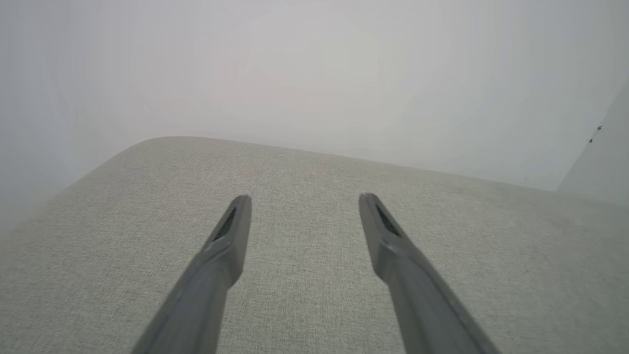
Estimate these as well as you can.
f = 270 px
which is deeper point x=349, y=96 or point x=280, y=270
point x=349, y=96
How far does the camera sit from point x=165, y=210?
32.3 cm
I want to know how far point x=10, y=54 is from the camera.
52.5 cm
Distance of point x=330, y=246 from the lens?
29.8 cm
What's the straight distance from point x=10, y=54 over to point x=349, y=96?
75.9 cm
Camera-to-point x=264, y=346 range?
21.1 cm
